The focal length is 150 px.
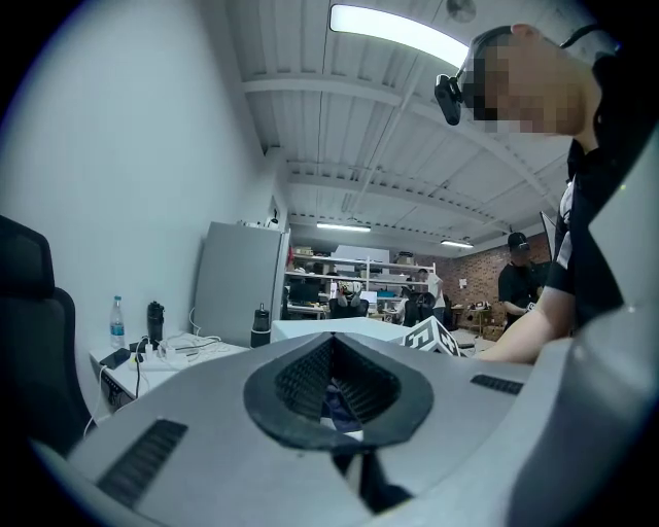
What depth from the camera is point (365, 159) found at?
1.942 meters

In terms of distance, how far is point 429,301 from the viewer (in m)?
1.455

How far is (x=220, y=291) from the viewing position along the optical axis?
2.730 feet

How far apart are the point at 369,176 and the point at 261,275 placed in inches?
73.20

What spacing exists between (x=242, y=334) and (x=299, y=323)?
0.570m

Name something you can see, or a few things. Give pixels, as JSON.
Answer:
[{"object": "microwave", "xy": [331, 330]}]

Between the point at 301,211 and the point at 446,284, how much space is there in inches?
206.40

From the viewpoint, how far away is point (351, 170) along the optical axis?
2.196 m

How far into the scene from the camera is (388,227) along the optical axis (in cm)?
396.8

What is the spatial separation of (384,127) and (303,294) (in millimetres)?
3136

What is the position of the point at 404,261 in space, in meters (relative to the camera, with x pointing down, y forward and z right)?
(0.112, 3.724, 1.879)

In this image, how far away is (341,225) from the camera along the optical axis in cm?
324.0

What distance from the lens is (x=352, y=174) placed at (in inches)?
90.09

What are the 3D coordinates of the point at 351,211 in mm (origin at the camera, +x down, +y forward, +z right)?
(-1052, 3444, 492)

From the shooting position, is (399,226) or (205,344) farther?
(399,226)

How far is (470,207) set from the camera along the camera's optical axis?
2.463 meters

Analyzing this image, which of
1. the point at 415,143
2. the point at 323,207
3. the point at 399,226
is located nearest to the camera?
the point at 415,143

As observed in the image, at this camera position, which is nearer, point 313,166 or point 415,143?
point 415,143
